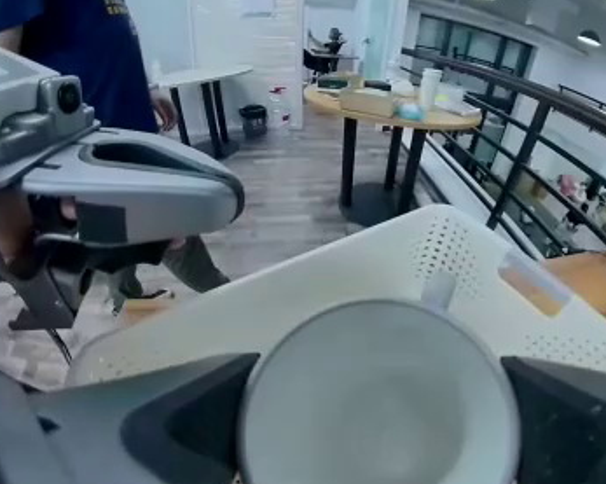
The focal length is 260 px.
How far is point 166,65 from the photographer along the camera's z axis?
2.363m

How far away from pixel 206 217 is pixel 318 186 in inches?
73.96

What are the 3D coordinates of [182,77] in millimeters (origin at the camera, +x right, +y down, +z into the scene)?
(-1032, -1276, 1918)

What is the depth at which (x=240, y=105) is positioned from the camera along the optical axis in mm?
2651

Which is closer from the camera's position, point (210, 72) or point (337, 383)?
point (337, 383)

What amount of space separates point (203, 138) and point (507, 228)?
9.308 feet

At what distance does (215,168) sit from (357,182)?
1.952m

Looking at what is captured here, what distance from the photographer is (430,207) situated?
0.792 feet

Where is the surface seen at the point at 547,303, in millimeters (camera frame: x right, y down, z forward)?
(205, 58, 161)

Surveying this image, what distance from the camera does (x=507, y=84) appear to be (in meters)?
0.968

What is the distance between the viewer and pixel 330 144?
2.517 m

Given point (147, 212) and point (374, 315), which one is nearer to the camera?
point (374, 315)

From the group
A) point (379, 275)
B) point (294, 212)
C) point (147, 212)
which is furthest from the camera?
point (294, 212)

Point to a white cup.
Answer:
[379, 435]

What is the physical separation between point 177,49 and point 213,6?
554 mm

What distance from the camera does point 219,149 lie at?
2348 mm

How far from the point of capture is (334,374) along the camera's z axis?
3.23 inches

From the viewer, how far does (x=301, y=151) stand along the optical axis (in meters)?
2.411
